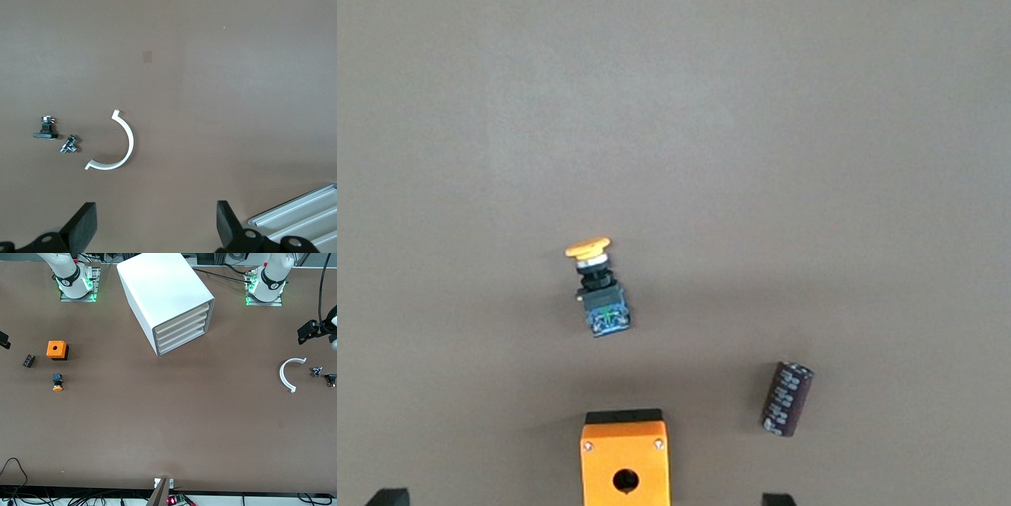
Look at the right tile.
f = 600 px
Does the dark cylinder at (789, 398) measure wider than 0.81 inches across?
Yes
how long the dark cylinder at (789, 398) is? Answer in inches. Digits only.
2.5
